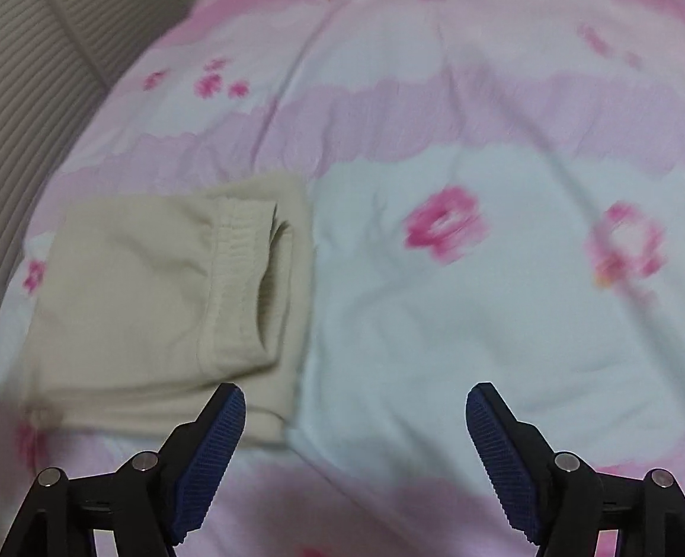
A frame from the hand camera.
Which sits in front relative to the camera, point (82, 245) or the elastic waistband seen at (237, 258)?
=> elastic waistband seen at (237, 258)
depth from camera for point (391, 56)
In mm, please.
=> 373
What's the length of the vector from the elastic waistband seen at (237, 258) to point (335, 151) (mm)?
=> 156
